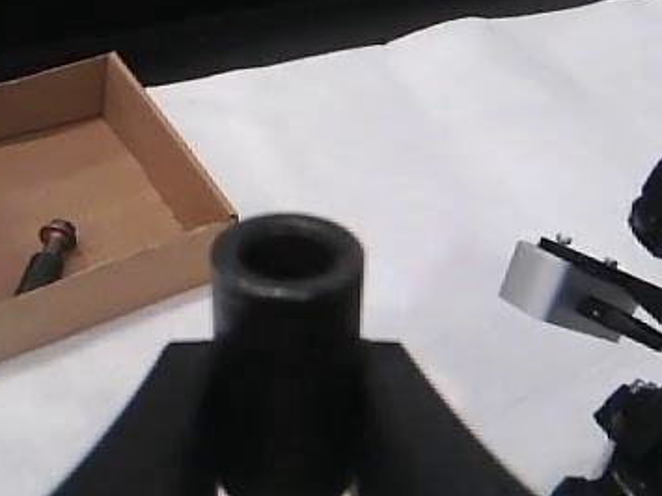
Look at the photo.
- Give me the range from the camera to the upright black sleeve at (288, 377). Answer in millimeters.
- It's roughly 106 mm from the lens.
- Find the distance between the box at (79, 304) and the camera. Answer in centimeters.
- About 44.6 cm from the camera.
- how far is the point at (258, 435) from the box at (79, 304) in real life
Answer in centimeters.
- They're about 35.5 cm apart.
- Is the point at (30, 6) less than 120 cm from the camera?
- Yep.
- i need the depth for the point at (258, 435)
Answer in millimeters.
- About 110 mm from the camera.
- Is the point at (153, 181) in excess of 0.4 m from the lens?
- Yep.
